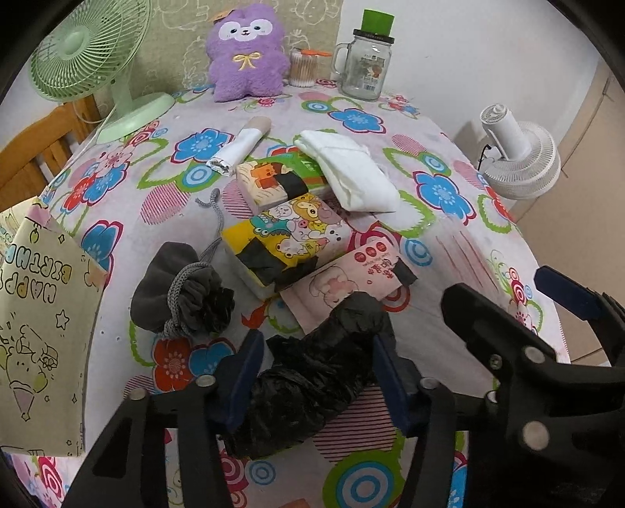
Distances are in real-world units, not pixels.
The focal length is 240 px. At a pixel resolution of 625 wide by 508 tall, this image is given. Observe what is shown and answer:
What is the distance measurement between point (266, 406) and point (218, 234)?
13.1 cm

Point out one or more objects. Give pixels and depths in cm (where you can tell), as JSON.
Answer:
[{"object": "white folded pouch", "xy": [348, 171], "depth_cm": 16.3}, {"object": "grey drawstring pouch", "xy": [184, 293], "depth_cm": 11.2}, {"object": "white roll", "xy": [238, 148], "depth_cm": 20.8}, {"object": "yellow cartoon tissue pack", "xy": [285, 242], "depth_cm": 14.8}, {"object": "birthday gift bag", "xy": [35, 313]}, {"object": "crumpled black plastic bag roll", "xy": [313, 375], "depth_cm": 10.7}]

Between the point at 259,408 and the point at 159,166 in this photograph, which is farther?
the point at 159,166

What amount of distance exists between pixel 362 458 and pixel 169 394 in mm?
114

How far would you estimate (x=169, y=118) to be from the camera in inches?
10.79

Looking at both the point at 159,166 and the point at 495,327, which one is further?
the point at 159,166

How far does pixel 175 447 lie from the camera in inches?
3.86

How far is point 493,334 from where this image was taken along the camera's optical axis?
62 mm

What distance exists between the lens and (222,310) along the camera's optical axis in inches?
4.97

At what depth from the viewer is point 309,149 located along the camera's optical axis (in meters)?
0.175

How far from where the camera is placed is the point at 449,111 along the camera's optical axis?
1.657 feet

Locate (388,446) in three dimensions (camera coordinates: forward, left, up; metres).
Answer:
(0.114, -0.045, -0.106)

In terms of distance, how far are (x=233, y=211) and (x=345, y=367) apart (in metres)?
0.147

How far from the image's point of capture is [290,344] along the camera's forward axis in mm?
120

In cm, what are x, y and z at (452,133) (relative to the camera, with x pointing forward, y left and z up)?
(58.2, -44.0, 44.6)

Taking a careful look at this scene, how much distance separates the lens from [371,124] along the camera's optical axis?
295 mm

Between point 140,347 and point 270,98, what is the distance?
0.393m
